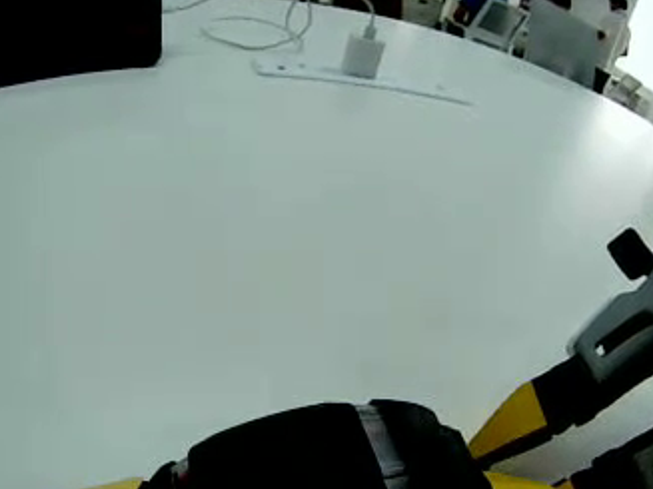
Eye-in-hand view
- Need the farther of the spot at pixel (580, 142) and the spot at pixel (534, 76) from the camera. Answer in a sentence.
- In this photo, of the spot at pixel (580, 142) and the spot at pixel (534, 76), the more distant one is the spot at pixel (534, 76).
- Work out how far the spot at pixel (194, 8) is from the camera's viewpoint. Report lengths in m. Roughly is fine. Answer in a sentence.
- The scene depth at the spot at pixel (194, 8) is 0.68 m.
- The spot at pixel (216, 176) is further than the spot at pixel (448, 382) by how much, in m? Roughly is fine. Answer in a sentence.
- The spot at pixel (216, 176) is farther from the camera than the spot at pixel (448, 382) by 0.09 m.
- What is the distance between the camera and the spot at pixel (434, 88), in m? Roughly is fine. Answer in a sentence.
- The photo places the spot at pixel (434, 88) at a depth of 0.55 m.
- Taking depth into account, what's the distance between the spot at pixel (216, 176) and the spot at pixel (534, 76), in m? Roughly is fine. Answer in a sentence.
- The spot at pixel (534, 76) lies at a distance from the spot at pixel (216, 176) of about 1.01 m.
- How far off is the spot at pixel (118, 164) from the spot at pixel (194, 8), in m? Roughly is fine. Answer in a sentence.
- A string stretched from the spot at pixel (194, 8) to the spot at pixel (118, 164) would measure 0.58 m.
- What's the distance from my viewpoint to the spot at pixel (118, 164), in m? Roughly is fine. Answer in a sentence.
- From where the picture was taken, the spot at pixel (118, 164) is about 0.27 m away.
